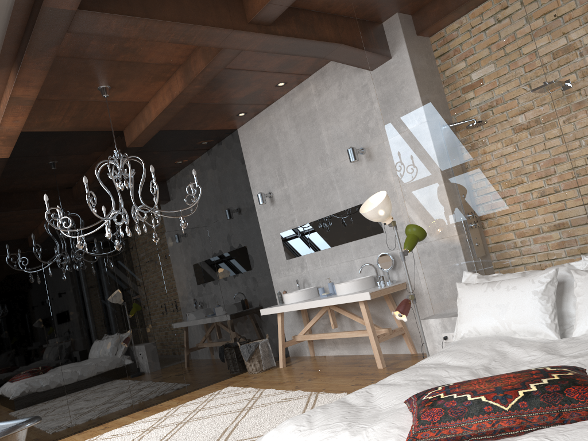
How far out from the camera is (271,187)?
23.0 ft

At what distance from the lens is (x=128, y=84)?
5192 mm

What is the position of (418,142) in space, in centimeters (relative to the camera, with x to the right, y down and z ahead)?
(104, -65, 424)

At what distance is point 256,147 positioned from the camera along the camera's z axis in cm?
717

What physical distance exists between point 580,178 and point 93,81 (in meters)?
4.28

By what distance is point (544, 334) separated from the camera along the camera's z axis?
295 centimetres

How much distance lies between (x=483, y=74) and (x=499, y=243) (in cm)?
125

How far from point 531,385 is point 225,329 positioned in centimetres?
522

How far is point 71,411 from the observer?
540cm

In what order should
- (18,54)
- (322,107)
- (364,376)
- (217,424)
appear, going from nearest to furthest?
(18,54) < (217,424) < (364,376) < (322,107)

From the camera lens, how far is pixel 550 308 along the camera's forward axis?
117 inches

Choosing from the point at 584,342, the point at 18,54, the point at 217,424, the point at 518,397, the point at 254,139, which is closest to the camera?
the point at 518,397

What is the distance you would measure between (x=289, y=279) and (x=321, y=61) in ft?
9.50

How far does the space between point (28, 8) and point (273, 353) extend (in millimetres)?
5087

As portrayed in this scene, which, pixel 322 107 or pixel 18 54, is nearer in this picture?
pixel 18 54

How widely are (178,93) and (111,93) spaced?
0.75 m

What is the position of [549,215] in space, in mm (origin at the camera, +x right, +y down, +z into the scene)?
(1741, -37, 3473)

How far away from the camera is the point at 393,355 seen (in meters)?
5.54

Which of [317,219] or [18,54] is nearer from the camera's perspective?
[18,54]

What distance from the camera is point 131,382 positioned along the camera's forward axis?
19.1 ft

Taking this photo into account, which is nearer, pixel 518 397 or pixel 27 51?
pixel 518 397

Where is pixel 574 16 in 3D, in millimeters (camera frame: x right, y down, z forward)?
(1764, -1280, 3202)

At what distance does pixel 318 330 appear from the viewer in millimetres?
6575
